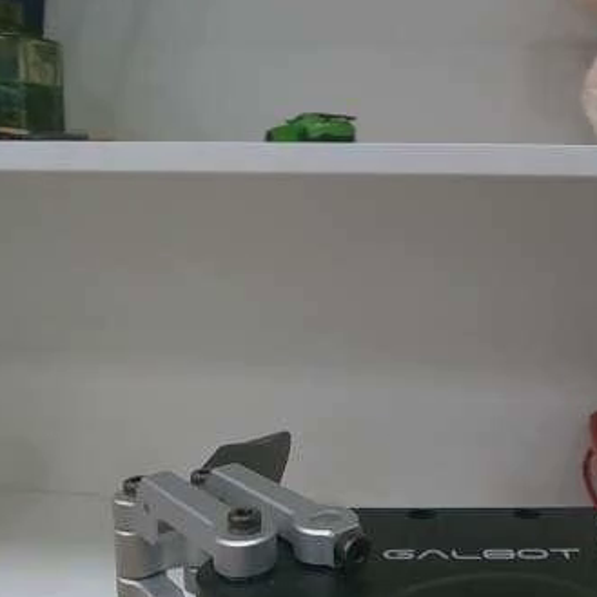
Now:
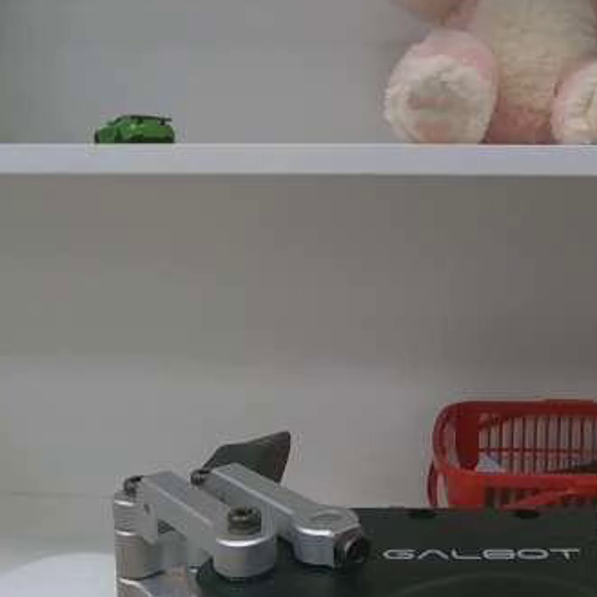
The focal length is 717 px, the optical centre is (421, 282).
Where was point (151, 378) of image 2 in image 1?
[283, 381]
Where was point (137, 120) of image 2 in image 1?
[322, 119]
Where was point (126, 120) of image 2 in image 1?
[309, 118]
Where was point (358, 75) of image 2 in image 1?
[506, 75]
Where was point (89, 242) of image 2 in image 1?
[224, 242]
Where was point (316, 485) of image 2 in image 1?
[449, 492]
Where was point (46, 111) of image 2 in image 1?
[183, 110]
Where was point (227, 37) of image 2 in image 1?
[372, 35]
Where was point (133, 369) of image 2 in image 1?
[264, 372]
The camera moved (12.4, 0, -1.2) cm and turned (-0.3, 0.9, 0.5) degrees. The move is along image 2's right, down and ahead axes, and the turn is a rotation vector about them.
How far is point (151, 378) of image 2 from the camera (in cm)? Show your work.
Same point in image 1: (283, 381)
Lens distortion: small
Without the rotation = (283, 381) rotated by (0.3, -0.9, -0.5) degrees = (272, 379)
Parallax in x = 272 - 151 = 121 px
Pixels from centre = 272 - 421 = -149 px
Depth = (focal length · move right - pixels from centre · move ahead) / parallax = (717 · 12.4 - (-149) · (-1.2)) / 121 = (8890.8 - 178.8) / 121 = 8712 / 121 = 72.0 cm
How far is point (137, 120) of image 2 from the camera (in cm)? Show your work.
Same point in image 1: (322, 119)
Lens distortion: small
Without the rotation = (322, 119) rotated by (0.3, -0.9, -0.5) degrees = (309, 116)
Parallax in x = 309 - 137 = 172 px
Pixels from centre = 309 - 421 = -112 px
Depth = (focal length · move right - pixels from centre · move ahead) / parallax = (717 · 12.4 - (-112) · (-1.2)) / 172 = (8890.8 - 134.4) / 172 = 8756.4 / 172 = 50.9 cm
